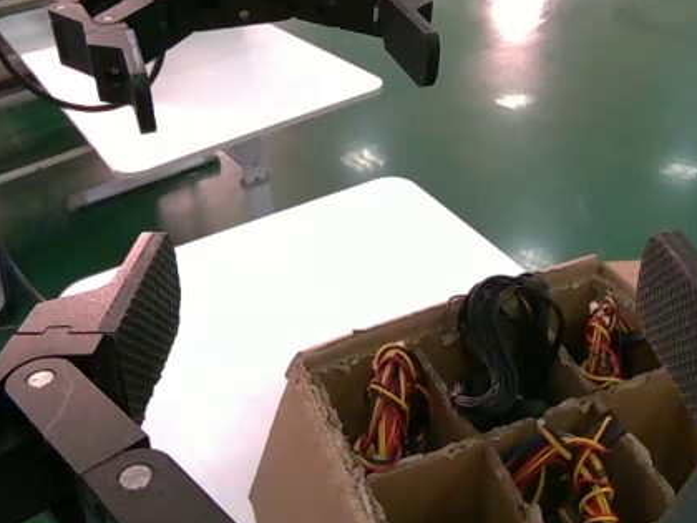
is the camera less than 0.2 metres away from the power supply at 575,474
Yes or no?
No

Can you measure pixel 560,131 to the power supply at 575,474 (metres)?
Roughly 2.24 metres

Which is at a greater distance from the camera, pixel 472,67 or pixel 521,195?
Pixel 472,67

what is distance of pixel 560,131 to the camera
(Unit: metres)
Roughly 2.50 metres

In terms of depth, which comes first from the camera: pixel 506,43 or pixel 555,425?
Pixel 555,425

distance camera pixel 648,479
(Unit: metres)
Roughly 0.44 metres

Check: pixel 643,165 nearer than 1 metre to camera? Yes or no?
No

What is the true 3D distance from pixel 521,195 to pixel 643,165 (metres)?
Roughly 0.43 metres

